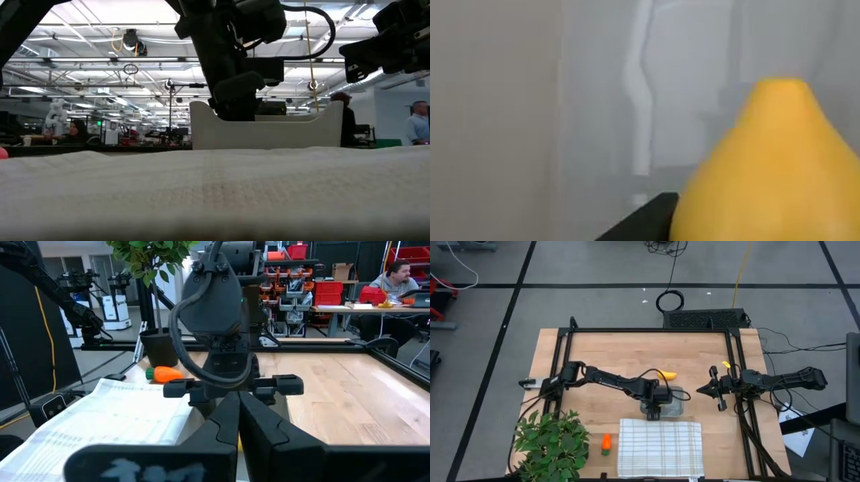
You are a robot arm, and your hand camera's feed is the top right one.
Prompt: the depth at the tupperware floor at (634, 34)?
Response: Somewhere near 12.8 cm.

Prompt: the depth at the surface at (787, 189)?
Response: Somewhere near 7.6 cm.

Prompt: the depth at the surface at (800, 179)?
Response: Somewhere near 7.6 cm.

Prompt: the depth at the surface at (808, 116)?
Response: Somewhere near 8.4 cm.

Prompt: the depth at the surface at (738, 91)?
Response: Somewhere near 12.0 cm.

